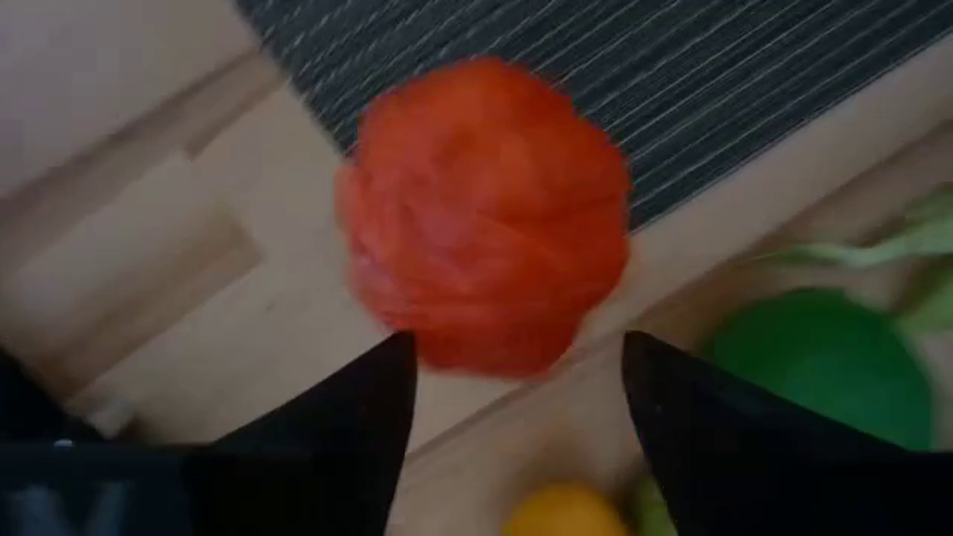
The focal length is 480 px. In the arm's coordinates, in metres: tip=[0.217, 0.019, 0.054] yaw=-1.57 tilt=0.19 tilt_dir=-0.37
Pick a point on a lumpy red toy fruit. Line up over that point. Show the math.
Lumpy red toy fruit: pixel (484, 216)
Spot straight below the gripper: (521, 350)
Offset right in the picture: about -0.010 m
Offset up in the picture: about 0.032 m
Picture right, in the arm's axes = (cos(yaw), sin(yaw)) = (cos(-1.57), sin(-1.57)) = (0.001, -1.000)
Picture up, in the arm's axes = (-sin(yaw), cos(yaw)) = (1.000, 0.001)
Move = offset right * picture right + offset up * picture up = -0.010 * (0.001, -1.000) + 0.032 * (1.000, 0.001) = (0.032, 0.010) m
Target = tip + move = (0.217, 0.019) + (0.032, 0.010) = (0.249, 0.029) m
Length of the move = sqrt(0.032^2 + 0.010^2) = 0.034 m
Lined up to begin with (within 0.02 m)? 0.034 >= 0.02, so no
